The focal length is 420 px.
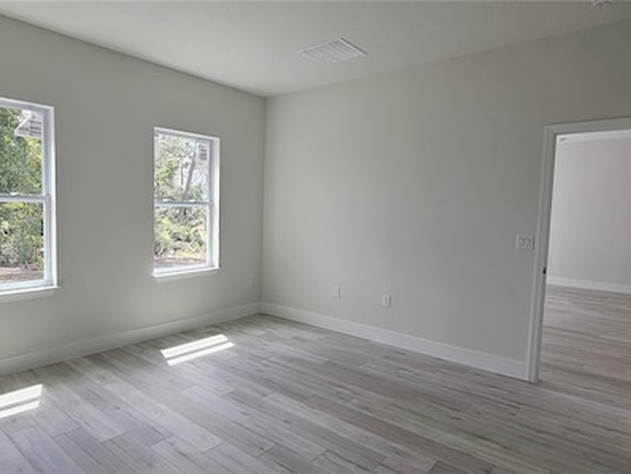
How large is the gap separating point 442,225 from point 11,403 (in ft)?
12.3

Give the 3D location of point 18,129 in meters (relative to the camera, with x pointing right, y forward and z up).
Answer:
(-2.35, 3.03, 0.85)

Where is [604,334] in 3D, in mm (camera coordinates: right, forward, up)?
(3238, 5317, -1115)

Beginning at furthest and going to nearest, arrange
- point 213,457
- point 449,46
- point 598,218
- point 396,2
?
point 598,218 > point 449,46 > point 396,2 > point 213,457

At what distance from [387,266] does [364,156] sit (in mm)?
1159

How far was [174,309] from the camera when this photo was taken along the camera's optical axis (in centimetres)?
431

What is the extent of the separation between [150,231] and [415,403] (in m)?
2.79

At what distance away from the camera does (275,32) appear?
3.23m

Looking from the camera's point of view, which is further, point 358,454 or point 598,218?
point 598,218

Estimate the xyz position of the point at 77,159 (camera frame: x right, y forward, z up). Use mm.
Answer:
(-2037, 3337, 659)

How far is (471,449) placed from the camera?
8.50ft

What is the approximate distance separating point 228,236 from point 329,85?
6.71ft

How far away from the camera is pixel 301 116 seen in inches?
194

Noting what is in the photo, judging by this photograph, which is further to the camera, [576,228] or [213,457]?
[576,228]

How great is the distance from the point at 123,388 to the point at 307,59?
318 cm

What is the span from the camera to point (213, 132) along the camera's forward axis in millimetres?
4574

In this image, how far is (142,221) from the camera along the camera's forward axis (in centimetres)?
391

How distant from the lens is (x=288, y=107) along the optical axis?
5.02 m

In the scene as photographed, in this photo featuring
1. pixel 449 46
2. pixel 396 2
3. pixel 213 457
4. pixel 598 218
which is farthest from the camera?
pixel 598 218

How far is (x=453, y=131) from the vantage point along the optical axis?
399cm

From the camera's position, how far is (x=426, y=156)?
4141 millimetres

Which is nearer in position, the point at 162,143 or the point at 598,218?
the point at 162,143

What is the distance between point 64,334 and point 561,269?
28.4 feet
